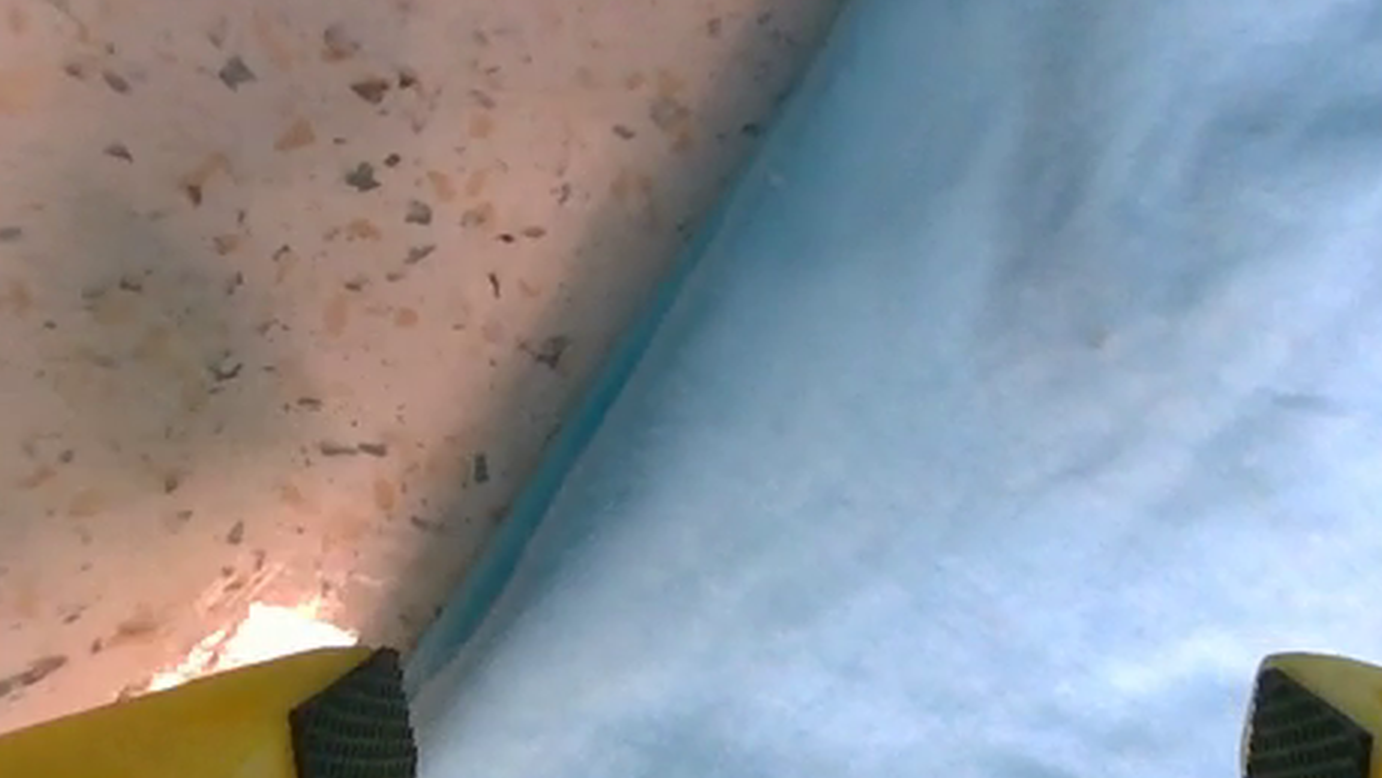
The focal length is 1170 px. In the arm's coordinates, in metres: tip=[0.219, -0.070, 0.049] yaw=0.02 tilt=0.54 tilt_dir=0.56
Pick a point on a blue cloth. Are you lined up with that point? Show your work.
Blue cloth: at (1233, 265)
Where the gripper would land: (650, 524)
Gap right in the picture ≈ 0.083 m
Gap up in the picture ≈ 0.021 m
Picture right, in the arm's axes = (cos(yaw), sin(yaw)) = (cos(0.02), sin(0.02)) = (1.000, 0.020)
Picture up, in the arm's axes = (-sin(yaw), cos(yaw)) = (-0.020, 1.000)
Move = gap right × picture right + gap up × picture up = 0.083 × (1.000, 0.020) + 0.021 × (-0.020, 1.000) = (0.083, 0.023) m
New position = tip + move = (0.219, -0.070) + (0.083, 0.023) = (0.302, -0.047) m
Length of the move = √(0.083² + 0.023²) = 0.086 m
Lined up (within 0.02 m)? 0.086 ≥ 0.02, so no
